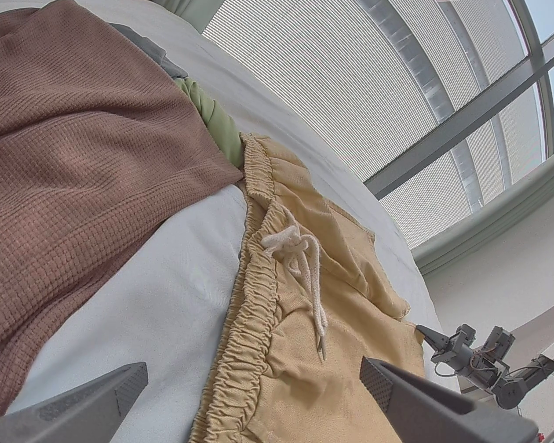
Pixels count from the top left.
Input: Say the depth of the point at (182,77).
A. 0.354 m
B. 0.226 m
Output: B
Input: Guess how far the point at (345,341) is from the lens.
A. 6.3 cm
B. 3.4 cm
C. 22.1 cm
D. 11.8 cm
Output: C
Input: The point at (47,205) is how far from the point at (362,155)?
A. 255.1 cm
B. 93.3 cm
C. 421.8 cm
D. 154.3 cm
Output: D
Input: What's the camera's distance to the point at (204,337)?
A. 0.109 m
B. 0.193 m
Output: A
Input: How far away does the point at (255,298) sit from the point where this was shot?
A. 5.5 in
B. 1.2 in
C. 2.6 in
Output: A
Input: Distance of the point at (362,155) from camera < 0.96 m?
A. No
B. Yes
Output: A
